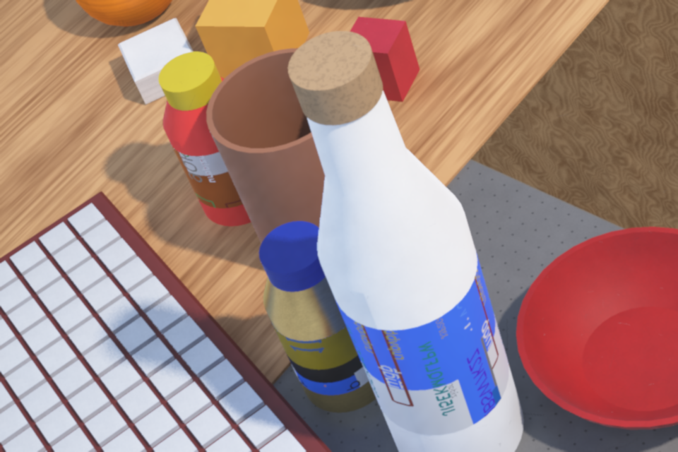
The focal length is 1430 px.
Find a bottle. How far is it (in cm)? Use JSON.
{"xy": [402, 264], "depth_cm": 53.5}
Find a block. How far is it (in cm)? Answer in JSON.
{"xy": [153, 56], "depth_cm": 86.4}
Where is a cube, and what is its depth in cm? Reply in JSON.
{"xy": [249, 30], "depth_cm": 82.3}
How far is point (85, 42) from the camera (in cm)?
92.9
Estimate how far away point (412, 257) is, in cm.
53.5
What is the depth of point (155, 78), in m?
0.858
